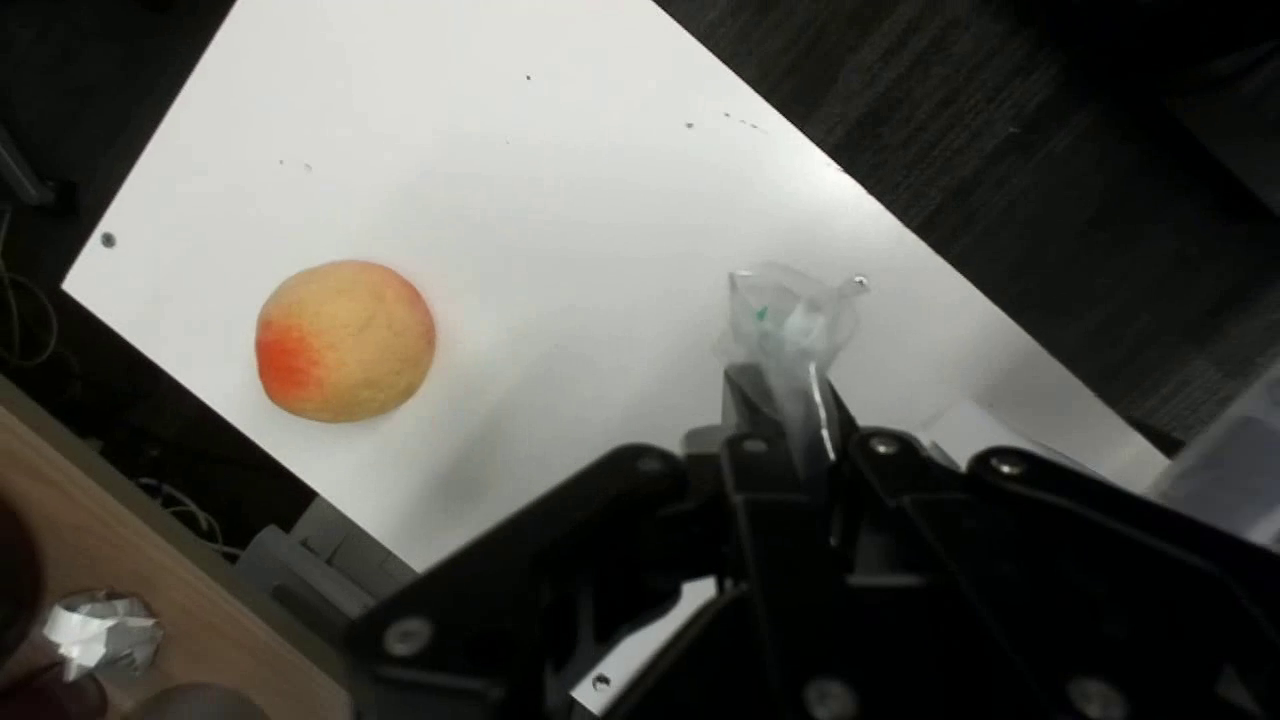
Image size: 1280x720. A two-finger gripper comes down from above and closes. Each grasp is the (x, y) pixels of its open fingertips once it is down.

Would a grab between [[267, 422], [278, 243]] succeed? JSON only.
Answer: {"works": false, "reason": "slips"}

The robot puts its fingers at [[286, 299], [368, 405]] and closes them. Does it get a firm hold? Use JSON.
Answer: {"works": false, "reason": "too_narrow"}

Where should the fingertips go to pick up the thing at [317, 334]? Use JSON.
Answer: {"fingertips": [[310, 248], [388, 434]]}

